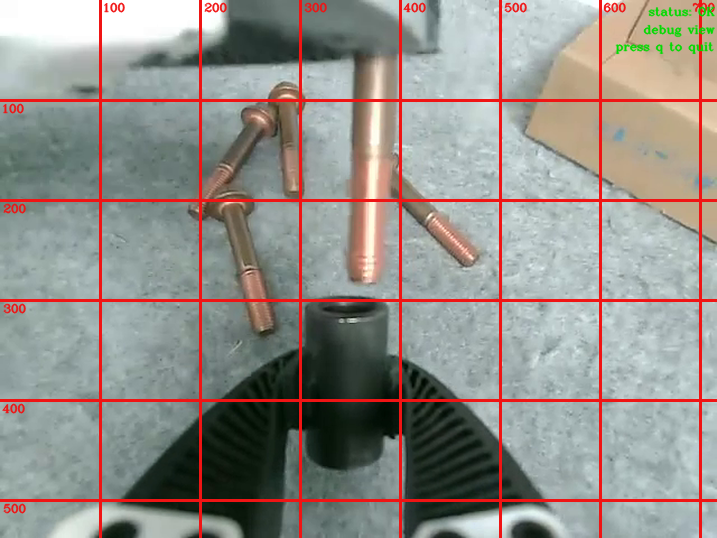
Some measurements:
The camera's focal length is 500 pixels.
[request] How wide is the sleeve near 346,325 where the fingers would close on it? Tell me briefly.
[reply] My estimate is 1.8 cm.
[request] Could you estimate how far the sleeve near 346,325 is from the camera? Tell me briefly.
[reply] Maybe 10.9 cm.
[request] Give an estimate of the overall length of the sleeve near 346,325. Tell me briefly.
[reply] Roughly 3.9 cm at its longest.
